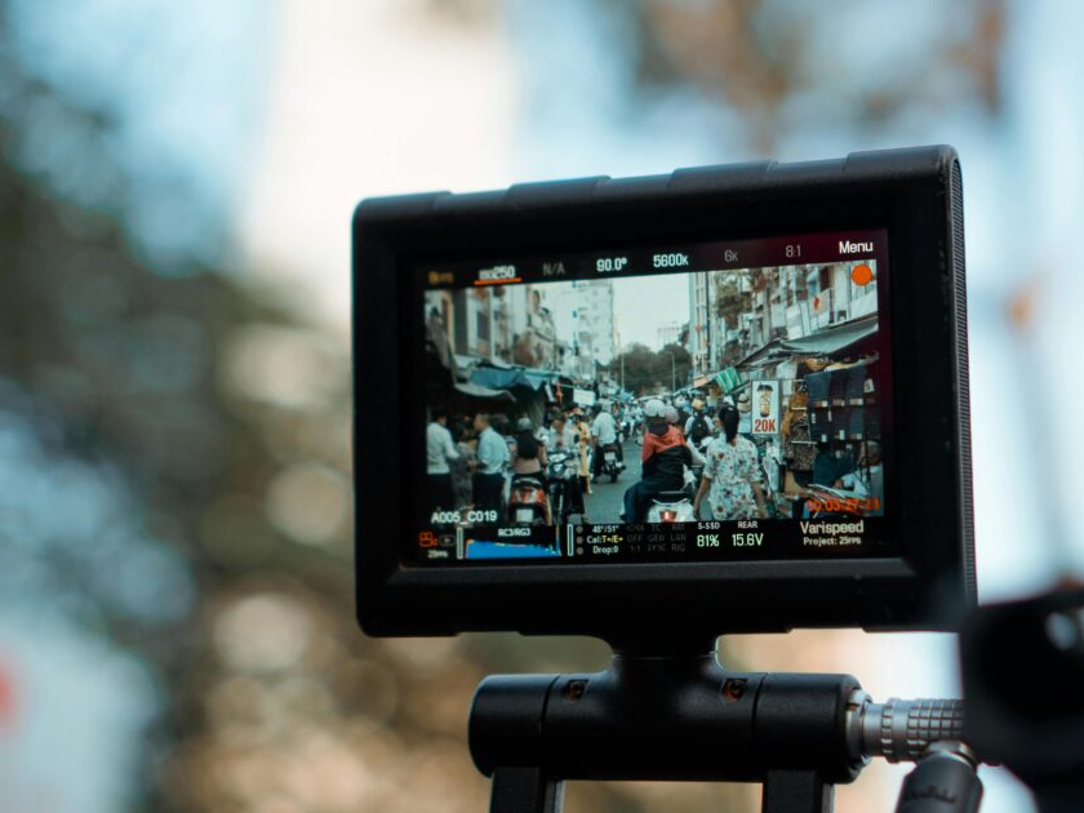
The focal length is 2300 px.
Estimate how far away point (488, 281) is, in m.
0.724
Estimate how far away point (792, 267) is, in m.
0.687
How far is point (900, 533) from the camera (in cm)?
66.7
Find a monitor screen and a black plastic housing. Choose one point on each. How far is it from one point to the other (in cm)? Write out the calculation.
Monitor screen: pixel (653, 403), depth ≈ 69.9 cm
Black plastic housing: pixel (644, 221), depth ≈ 70.0 cm
Gap across the image ≈ 5.6 cm
Depth gap = 70.0 − 69.9 = 0.1 cm
Total distance = √(gap across the image² + depth gap²) = √(5.6² + 0.1²) = 5.6 cm
